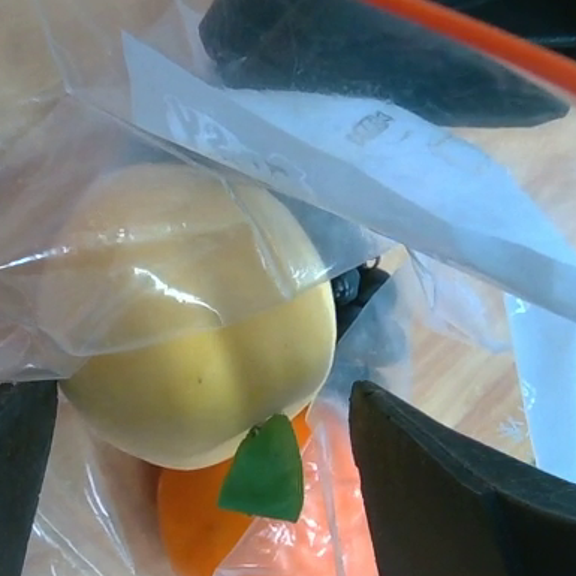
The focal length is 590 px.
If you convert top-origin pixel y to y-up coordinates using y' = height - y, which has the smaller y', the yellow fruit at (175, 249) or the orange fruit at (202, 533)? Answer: the orange fruit
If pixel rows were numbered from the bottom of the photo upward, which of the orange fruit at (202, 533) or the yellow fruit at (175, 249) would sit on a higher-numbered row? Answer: the yellow fruit
